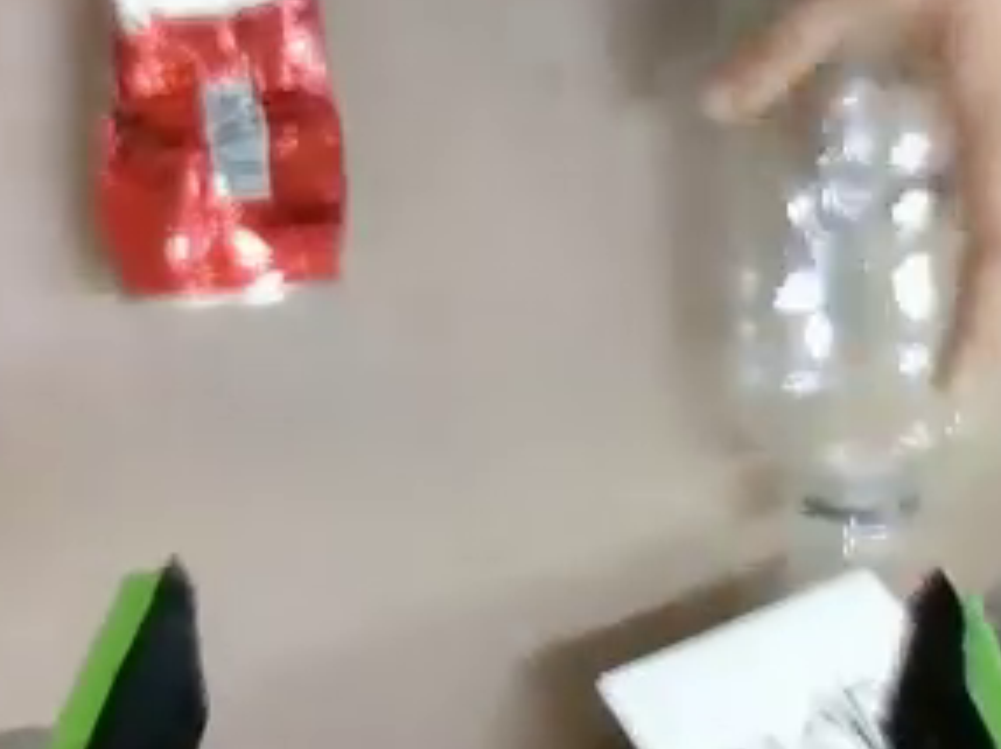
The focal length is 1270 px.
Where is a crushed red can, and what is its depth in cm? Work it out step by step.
Position in the image: (222, 131)
Edges: (113, 8), (316, 8)
Apparent size = 316 - 113 = 203 px
Physical size ≈ 4.5 cm
Distance = focal length * physical size / apparent size = 1270 * 4.5 / 203 = 28.2 cm
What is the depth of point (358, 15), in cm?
33.1
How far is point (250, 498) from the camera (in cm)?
32.0
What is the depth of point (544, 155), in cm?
37.0
